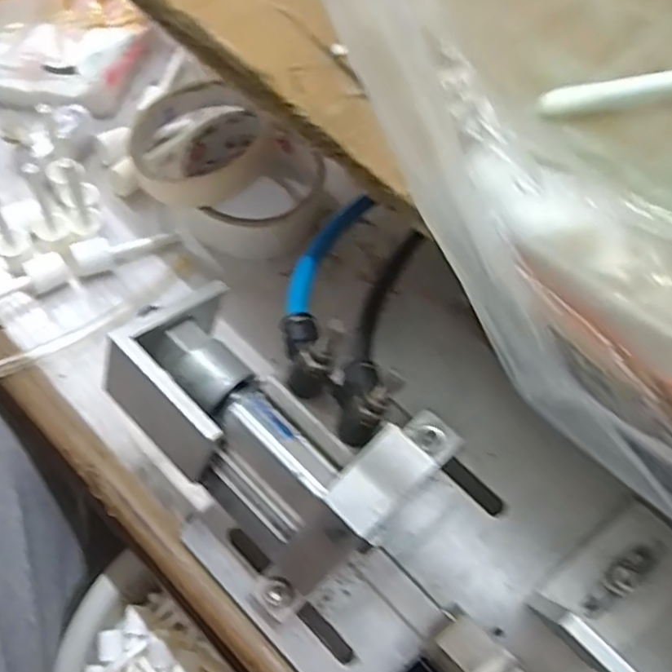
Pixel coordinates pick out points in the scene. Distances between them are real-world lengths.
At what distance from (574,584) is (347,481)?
0.113 meters

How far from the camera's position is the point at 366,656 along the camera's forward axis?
25.7 cm

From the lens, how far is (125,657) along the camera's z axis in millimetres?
399

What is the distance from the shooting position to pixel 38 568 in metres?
0.366

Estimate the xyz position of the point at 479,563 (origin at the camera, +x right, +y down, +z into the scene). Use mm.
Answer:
(59, 97, 264)

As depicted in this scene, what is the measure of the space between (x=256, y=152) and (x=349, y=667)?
264 mm

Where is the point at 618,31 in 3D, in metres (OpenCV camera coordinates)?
(0.103, -0.111, 0.270)

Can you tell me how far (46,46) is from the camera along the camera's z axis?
384mm

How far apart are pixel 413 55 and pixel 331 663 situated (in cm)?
22.9

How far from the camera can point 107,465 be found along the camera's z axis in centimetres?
29.6

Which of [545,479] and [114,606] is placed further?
[114,606]

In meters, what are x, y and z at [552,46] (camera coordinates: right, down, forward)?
(0.075, -0.101, 0.254)

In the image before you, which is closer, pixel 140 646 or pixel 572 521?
pixel 572 521

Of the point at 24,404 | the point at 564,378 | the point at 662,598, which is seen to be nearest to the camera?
the point at 564,378

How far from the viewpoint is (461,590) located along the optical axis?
0.262 metres

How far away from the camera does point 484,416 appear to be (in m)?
0.278

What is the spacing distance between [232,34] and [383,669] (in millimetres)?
258

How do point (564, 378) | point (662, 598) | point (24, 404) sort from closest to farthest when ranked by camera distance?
point (564, 378)
point (662, 598)
point (24, 404)

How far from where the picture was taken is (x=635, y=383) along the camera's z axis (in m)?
0.172

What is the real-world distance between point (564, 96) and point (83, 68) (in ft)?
0.950

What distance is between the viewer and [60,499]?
0.422m

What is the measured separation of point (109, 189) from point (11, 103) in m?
0.093

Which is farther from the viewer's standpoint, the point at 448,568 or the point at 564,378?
the point at 448,568
